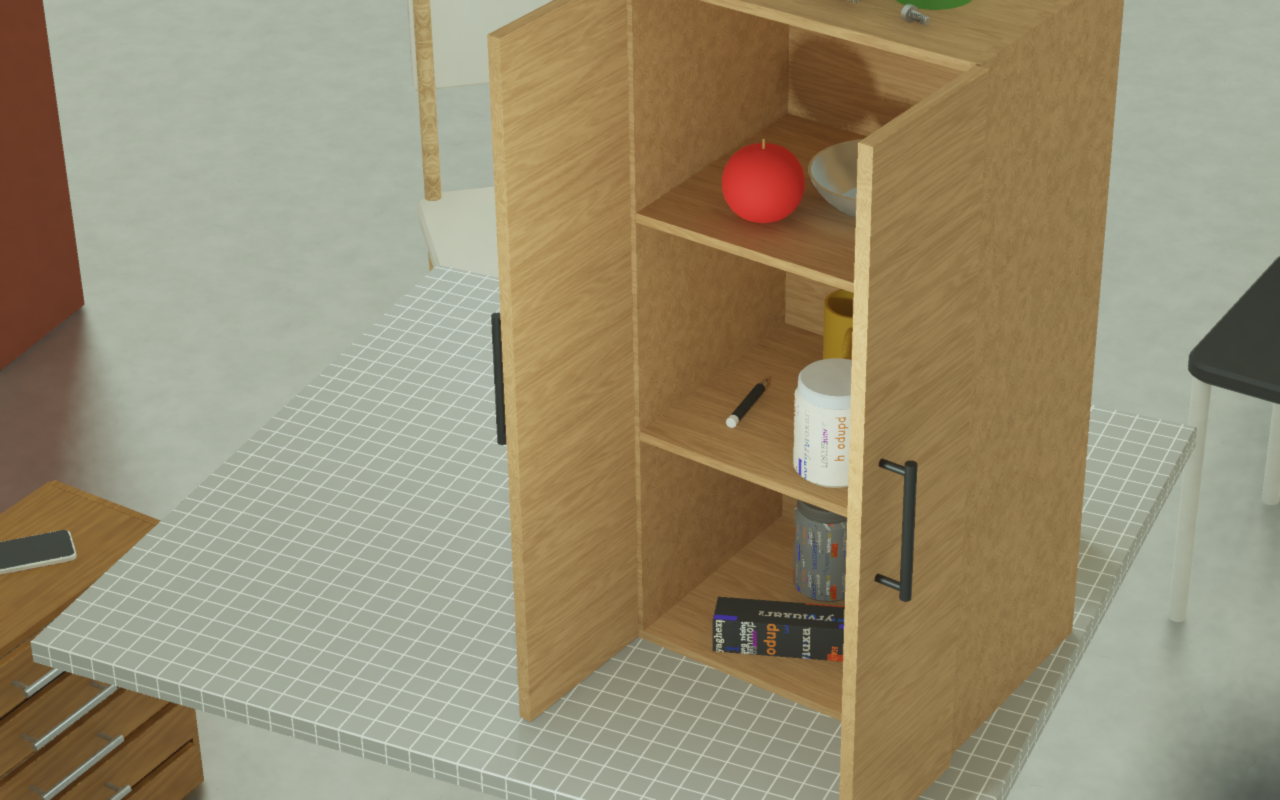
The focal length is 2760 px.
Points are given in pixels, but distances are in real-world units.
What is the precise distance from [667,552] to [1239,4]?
378.1cm

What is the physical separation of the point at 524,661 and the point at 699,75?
1.969 ft

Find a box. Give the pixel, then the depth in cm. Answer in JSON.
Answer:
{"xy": [779, 629], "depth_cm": 281.8}

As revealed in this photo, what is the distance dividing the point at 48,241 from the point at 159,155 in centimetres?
72.6

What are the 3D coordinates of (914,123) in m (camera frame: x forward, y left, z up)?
(2.229, -0.222, 0.223)

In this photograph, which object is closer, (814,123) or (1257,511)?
(814,123)

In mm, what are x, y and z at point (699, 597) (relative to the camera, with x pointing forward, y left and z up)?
(2928, -63, -210)

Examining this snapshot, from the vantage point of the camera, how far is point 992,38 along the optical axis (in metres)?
2.357

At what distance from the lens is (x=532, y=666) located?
8.966 feet

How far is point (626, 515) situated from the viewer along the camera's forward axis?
2789mm

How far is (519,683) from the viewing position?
2.746 meters

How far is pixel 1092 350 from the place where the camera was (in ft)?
8.856

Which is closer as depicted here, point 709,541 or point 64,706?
point 709,541

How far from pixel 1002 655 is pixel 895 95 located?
22.24 inches

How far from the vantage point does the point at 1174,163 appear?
557.3 cm

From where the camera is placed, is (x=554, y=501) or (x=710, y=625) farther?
(x=710, y=625)

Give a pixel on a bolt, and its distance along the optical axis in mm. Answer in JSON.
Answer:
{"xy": [914, 15], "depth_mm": 2378}

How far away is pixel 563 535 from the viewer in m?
2.704

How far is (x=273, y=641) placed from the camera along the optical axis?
2.889 metres
